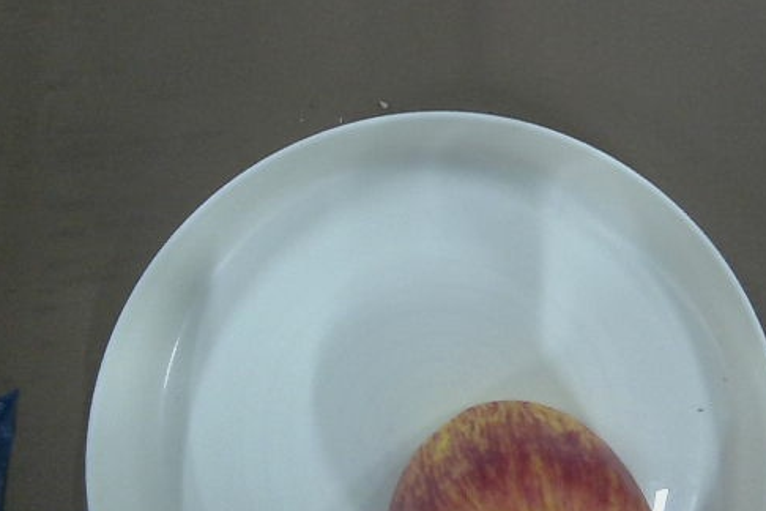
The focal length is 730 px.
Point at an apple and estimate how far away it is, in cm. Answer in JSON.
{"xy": [514, 477], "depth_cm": 16.0}
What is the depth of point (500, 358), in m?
0.21
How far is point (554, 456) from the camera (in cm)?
16.4
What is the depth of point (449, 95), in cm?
21.8
